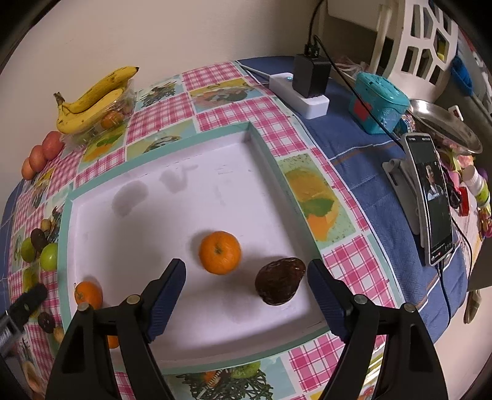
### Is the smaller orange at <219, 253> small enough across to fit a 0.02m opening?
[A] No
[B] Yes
A

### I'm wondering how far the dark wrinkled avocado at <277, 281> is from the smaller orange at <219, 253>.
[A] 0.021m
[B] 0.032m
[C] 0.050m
C

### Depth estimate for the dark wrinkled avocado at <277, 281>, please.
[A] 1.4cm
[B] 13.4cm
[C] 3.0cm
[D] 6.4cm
B

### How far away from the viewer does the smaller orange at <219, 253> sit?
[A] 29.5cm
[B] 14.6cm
B

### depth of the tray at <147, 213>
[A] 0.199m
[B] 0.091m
A

